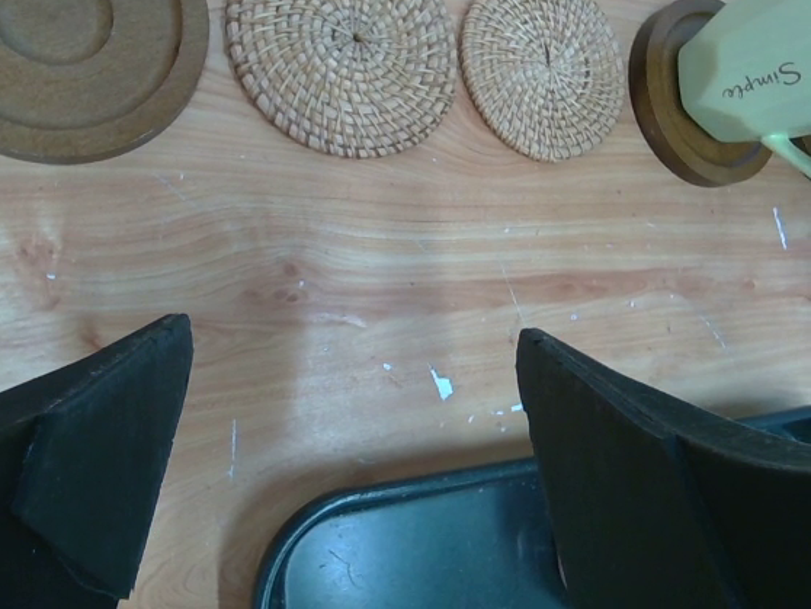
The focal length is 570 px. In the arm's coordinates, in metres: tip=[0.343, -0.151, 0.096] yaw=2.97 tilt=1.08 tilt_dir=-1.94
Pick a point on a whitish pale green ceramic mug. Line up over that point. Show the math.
Whitish pale green ceramic mug: at (744, 67)
Where the gripper would land: (279, 344)
Offset right in the picture ≈ 0.209 m
Offset up in the picture ≈ 0.140 m
Picture right, in the arm's axes = (cos(yaw), sin(yaw)) = (cos(2.97), sin(2.97)) = (-0.985, 0.171)
Picture up, in the arm's axes = (-sin(yaw), cos(yaw)) = (-0.171, -0.985)
Move = offset right × picture right + offset up × picture up = 0.209 × (-0.985, 0.171) + 0.140 × (-0.171, -0.985) = (-0.230, -0.102) m
New position = tip + move = (0.343, -0.151) + (-0.230, -0.102) = (0.113, -0.253) m
Distance to move = √((-0.230)² + (-0.102)²) = 0.252 m
Already lined up (within 0.02 m)? 0.252 ≥ 0.02, so no
